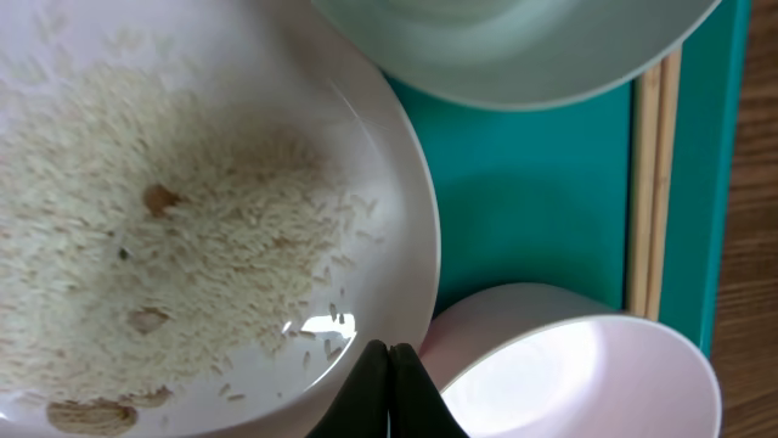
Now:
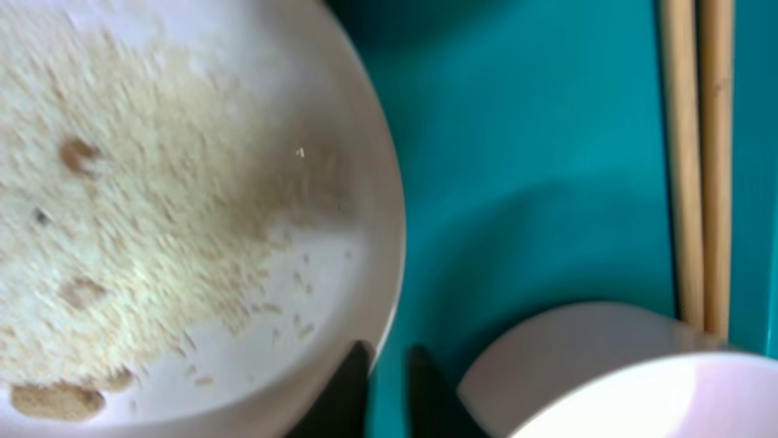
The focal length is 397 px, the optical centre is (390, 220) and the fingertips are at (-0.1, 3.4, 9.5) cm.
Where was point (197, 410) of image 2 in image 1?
[226, 425]
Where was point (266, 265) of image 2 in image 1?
[307, 297]
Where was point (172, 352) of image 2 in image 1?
[210, 372]
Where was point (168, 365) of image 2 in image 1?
[205, 384]
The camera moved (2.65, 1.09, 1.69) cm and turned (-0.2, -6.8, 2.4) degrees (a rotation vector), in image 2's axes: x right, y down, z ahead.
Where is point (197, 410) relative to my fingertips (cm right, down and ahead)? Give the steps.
Match in image 1: (226, 425)
Lens distortion: small
Without the rotation = (226, 425) rotated by (0.2, 6.8, -2.4) degrees = (287, 421)
Disparity in x = 287 − 197 = 90 px
Pixels from centre = 287 − 390 = -103 px
Depth = (focal length × move right − pixels from centre × move ahead) / disparity = (397 × 2.65 − (-103) × 1.69) / 90 = (1052.05 − (-174.07)) / 90 = 1226.12 / 90 = 13.6 cm
Right of the camera = (x − centre x) × depth / focal length = (197 − 390) × 13.6 / 397 = -6.6 cm
Down from the camera = (y − centre y) × depth / focal length = (410 − 220) × 13.6 / 397 = 6.5 cm
Offset = (right, down, depth) − fingertips = (-6.6, 6.5, 13.6) − (-0.1, 3.4, 9.5) = (-6.5, 3.1, 4.1) cm
Between the fingers? no
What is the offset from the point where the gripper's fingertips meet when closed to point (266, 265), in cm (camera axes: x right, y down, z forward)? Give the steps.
Match in image 1: (307, 297)
Lens distortion: small
Without the rotation = (307, 297) rotated by (0.2, 6.8, -2.4) degrees = (358, 297)
Disparity in x = 358 − 266 = 92 px
Pixels from centre = 358 − 390 = -32 px
Depth = (focal length × move right − pixels from centre × move ahead) / disparity = (397 × 2.65 − (-32) × 1.69) / 92 = (1052.05 − (-54.08)) / 92 = 1106.13 / 92 = 12.0 cm
Right of the camera = (x − centre x) × depth / focal length = (266 − 390) × 12.0 / 397 = -3.7 cm
Down from the camera = (y − centre y) × depth / focal length = (265 − 220) × 12.0 / 397 = 1.4 cm
Offset = (right, down, depth) − fingertips = (-3.7, 1.4, 12.0) − (-0.1, 3.4, 9.5) = (-3.6, -2.0, 2.5) cm
Between the fingers? no
